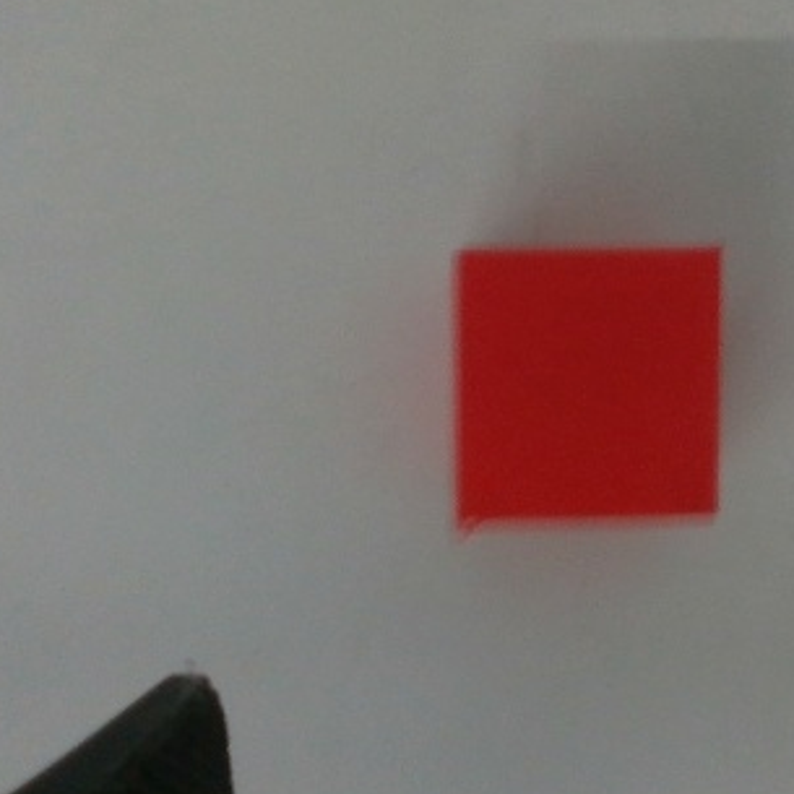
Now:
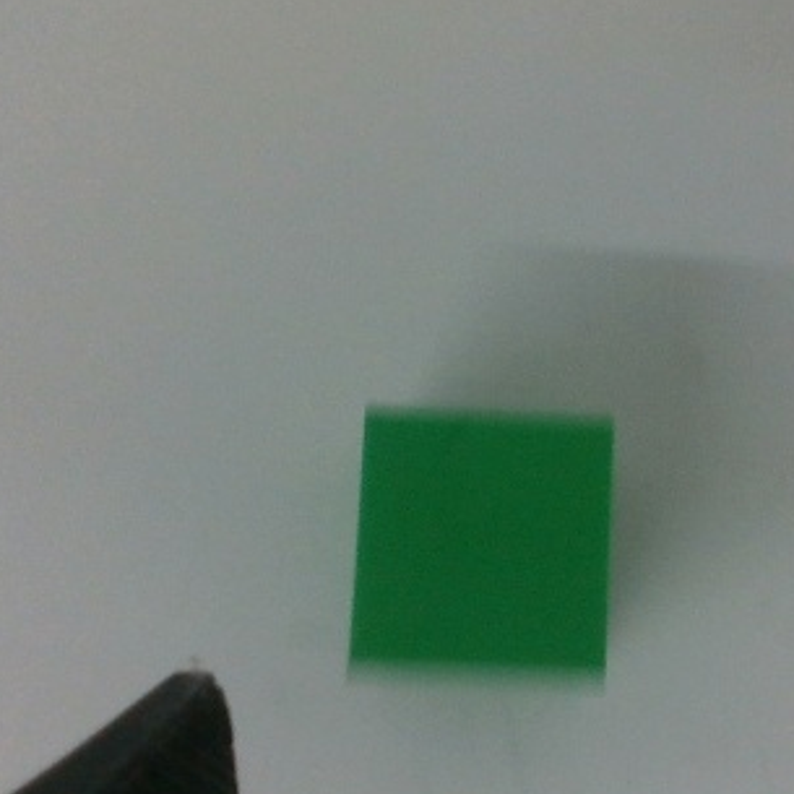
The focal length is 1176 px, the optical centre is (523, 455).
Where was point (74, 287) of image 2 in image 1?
out of view
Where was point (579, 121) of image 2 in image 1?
out of view
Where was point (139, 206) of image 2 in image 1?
out of view
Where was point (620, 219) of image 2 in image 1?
out of view
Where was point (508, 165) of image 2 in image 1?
out of view
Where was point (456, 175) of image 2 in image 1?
out of view
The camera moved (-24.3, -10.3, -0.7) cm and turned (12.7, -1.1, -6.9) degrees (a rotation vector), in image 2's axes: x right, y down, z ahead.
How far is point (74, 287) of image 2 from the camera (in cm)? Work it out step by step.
Match in image 1: out of view, so can't triangulate
Estimated depth ≈ 27.7 cm
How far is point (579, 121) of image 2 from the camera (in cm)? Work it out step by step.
Match in image 1: out of view, so can't triangulate
Estimated depth ≈ 28.6 cm
